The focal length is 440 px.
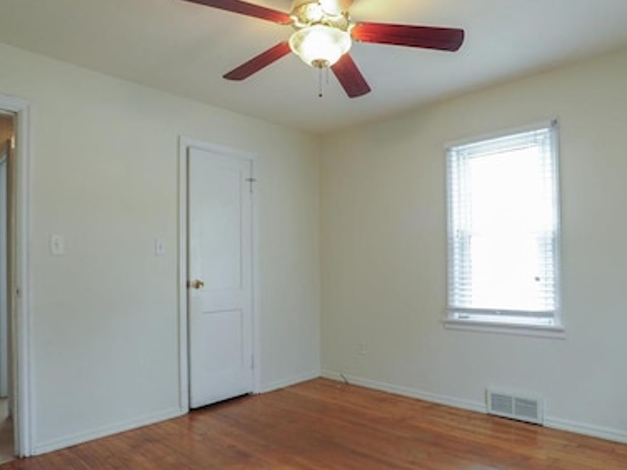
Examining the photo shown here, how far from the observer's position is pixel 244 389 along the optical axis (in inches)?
149

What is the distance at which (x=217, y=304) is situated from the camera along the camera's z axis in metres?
3.68

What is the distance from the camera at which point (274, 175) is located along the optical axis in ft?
13.9

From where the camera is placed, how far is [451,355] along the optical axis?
3467 millimetres

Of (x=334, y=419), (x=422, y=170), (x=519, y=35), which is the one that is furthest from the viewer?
(x=422, y=170)

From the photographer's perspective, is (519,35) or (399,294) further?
(399,294)

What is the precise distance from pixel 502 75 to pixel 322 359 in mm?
3008

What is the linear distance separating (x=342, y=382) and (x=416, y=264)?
1400 millimetres

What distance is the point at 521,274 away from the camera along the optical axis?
3.15m

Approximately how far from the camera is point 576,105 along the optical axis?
9.69 feet

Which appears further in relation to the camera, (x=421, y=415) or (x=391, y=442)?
(x=421, y=415)

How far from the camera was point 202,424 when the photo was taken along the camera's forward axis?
313cm

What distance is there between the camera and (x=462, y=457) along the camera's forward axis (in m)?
2.47

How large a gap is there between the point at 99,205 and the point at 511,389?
3.19 m

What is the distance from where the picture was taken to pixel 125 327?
311 centimetres

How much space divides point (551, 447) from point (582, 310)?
2.97 feet

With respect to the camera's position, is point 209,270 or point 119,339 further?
point 209,270

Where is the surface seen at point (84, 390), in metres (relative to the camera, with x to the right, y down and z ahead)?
(-1.51, 1.04, 2.87)

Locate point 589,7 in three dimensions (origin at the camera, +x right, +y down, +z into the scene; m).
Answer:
(1.43, -1.17, 2.33)

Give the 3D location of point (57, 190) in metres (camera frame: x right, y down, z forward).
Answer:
(-1.63, -0.27, 2.88)

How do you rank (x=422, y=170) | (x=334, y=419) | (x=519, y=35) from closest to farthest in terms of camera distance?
1. (x=519, y=35)
2. (x=334, y=419)
3. (x=422, y=170)

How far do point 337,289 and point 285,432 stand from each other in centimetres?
171

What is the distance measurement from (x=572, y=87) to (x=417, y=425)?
2543mm
